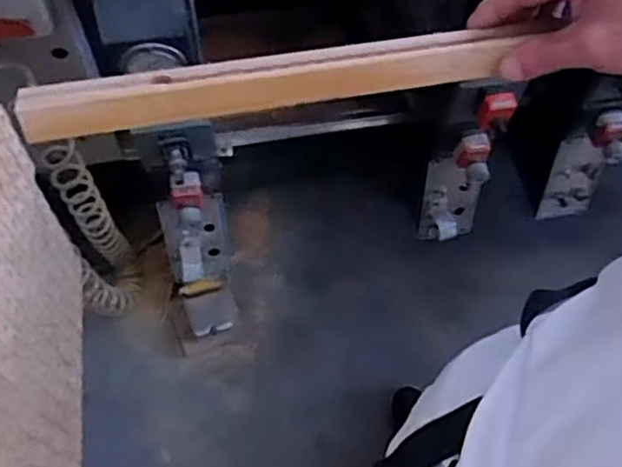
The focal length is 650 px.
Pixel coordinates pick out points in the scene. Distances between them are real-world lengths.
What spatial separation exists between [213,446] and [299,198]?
616 millimetres

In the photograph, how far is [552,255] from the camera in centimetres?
169.3

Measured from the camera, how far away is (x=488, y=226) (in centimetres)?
164.2

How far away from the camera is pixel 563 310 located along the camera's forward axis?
1.355 ft

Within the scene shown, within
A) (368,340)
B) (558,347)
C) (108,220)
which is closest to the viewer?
(558,347)

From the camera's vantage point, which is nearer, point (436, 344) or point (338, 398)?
point (338, 398)

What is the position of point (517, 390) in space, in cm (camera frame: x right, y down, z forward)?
(11.6, 8.8, 37.0)

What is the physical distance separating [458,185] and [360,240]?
1.125 ft

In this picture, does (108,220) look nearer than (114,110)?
No

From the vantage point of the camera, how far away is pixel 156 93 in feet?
1.29

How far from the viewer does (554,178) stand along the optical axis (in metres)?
1.42

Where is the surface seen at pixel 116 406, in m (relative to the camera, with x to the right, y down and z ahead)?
(-0.411, 0.365, 1.401)

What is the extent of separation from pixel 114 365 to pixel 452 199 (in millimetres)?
806

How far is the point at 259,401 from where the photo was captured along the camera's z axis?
1417mm

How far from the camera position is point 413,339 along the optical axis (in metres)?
1.55

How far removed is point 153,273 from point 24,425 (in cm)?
95.6

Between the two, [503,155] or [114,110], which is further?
[503,155]

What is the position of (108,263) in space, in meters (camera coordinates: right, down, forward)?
(-0.461, 0.067, 1.494)

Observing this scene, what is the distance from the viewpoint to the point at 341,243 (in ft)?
5.37

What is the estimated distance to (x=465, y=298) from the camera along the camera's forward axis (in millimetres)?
1643

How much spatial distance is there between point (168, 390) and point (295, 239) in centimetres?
47.0

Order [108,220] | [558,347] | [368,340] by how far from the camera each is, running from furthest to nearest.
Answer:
1. [368,340]
2. [108,220]
3. [558,347]

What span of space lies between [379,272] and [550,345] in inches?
48.62
